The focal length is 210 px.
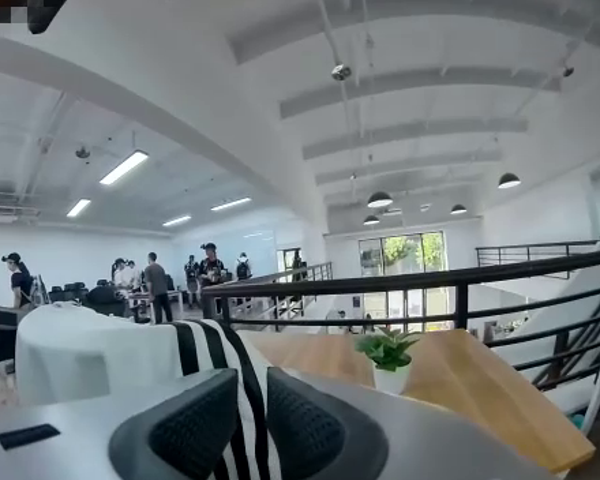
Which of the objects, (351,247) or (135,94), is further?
(351,247)

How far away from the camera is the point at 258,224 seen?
232.72 inches

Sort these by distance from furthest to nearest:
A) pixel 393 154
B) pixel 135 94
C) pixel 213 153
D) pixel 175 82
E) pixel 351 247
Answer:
pixel 351 247
pixel 393 154
pixel 213 153
pixel 175 82
pixel 135 94

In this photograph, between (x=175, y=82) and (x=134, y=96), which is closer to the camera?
(x=134, y=96)

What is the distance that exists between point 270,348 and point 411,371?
1.960 feet

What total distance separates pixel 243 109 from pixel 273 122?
4.018ft

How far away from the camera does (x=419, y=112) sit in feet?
12.092

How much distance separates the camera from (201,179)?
517.4 cm

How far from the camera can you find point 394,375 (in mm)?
458

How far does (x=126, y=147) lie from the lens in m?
2.934

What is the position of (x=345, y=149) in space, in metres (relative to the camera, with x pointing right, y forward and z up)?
(1.040, 4.544, 1.982)

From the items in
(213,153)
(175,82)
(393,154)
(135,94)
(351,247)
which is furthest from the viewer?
(351,247)

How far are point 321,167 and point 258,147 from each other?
327.5cm

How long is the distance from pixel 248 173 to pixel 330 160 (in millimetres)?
3414

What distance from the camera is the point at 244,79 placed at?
235.0 centimetres

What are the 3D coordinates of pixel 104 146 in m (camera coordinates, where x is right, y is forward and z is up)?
(-3.407, 2.616, 1.884)

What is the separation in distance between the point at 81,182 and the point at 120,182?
1.018m

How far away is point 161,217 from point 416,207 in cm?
818.6

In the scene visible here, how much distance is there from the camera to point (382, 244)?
6371mm

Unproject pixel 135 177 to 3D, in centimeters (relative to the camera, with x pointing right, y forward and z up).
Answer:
(-391.5, 404.1, 168.1)

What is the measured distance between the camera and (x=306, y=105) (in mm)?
3243

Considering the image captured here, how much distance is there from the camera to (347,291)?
1.116m
